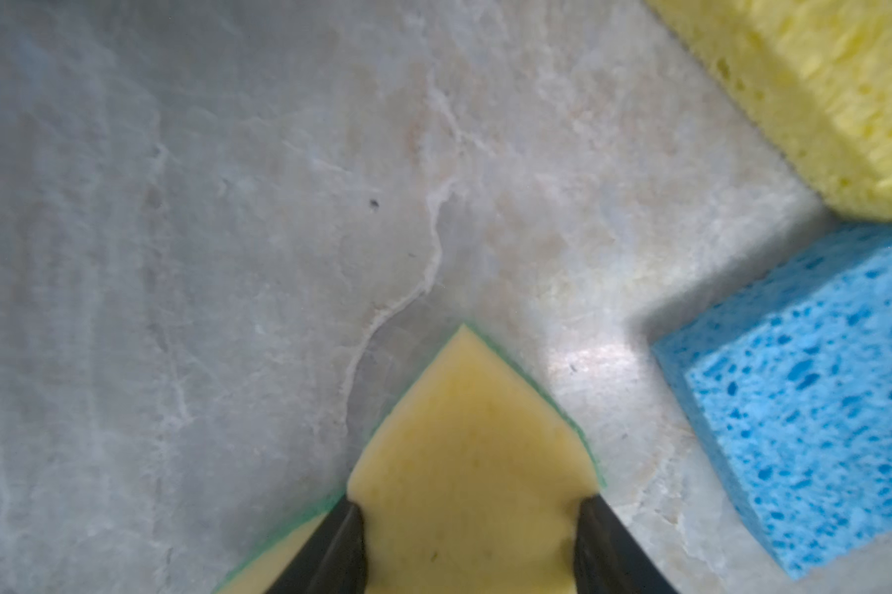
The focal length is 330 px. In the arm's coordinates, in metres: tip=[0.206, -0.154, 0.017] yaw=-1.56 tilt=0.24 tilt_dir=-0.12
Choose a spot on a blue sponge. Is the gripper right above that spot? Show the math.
Blue sponge: at (808, 374)
Going straight down, the gripper lands at: (469, 490)
Error right in the image ≈ 0.084 m
Error up in the image ≈ 0.035 m
Image right, in the arm's axes = (cos(yaw), sin(yaw)) = (cos(-1.56), sin(-1.56)) = (0.011, -1.000)
Image up, in the arm's axes = (-sin(yaw), cos(yaw)) = (1.000, 0.011)
Move = error right × image right + error up × image up = 0.084 × (0.011, -1.000) + 0.035 × (1.000, 0.011) = (0.036, -0.084) m
New position = tip + move = (0.206, -0.154) + (0.036, -0.084) = (0.242, -0.238) m
Length of the move = √(0.036² + (-0.084)²) = 0.091 m
Lined up (within 0.02 m)? 0.091 ≥ 0.02, so no
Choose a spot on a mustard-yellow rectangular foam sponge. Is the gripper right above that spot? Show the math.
Mustard-yellow rectangular foam sponge: at (834, 71)
Going straight down, the gripper lands at: (469, 490)
Error right in the image ≈ 0.071 m
Error up in the image ≈ 0.097 m
Image right, in the arm's axes = (cos(yaw), sin(yaw)) = (cos(-1.56), sin(-1.56)) = (0.011, -1.000)
Image up, in the arm's axes = (-sin(yaw), cos(yaw)) = (1.000, 0.011)
Move = error right × image right + error up × image up = 0.071 × (0.011, -1.000) + 0.097 × (1.000, 0.011) = (0.098, -0.070) m
New position = tip + move = (0.206, -0.154) + (0.098, -0.070) = (0.304, -0.224) m
Length of the move = √(0.098² + (-0.070)²) = 0.120 m
Lined up (within 0.02 m)? 0.120 ≥ 0.02, so no
